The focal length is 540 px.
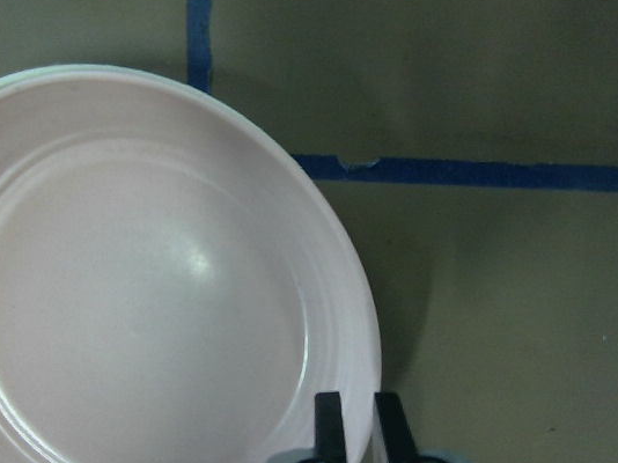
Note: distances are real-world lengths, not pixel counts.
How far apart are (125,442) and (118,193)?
0.357 ft

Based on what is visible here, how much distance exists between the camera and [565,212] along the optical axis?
0.684 feet

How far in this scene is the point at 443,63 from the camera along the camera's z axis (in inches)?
7.86

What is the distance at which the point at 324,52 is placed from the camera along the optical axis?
20.2 centimetres

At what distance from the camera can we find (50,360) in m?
0.23

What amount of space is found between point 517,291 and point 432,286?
34mm

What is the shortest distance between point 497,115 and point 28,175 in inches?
7.12

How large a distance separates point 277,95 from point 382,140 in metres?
0.04

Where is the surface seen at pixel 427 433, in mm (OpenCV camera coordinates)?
(52, 89, 235)

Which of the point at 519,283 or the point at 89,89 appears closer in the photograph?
the point at 89,89

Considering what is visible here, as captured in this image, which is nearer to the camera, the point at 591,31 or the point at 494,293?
the point at 591,31

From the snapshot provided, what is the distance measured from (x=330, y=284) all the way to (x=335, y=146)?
0.176 feet

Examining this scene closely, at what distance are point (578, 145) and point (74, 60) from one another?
0.20 meters

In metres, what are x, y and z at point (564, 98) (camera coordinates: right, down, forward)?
(0.095, -0.049, 0.199)

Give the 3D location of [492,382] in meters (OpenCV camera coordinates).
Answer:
(0.078, 0.064, 0.227)

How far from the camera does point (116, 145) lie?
7.93 inches

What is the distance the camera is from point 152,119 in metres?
0.19

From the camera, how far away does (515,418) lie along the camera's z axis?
0.755 feet

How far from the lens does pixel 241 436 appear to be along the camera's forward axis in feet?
0.74

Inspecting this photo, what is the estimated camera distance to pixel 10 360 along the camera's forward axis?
0.23 metres
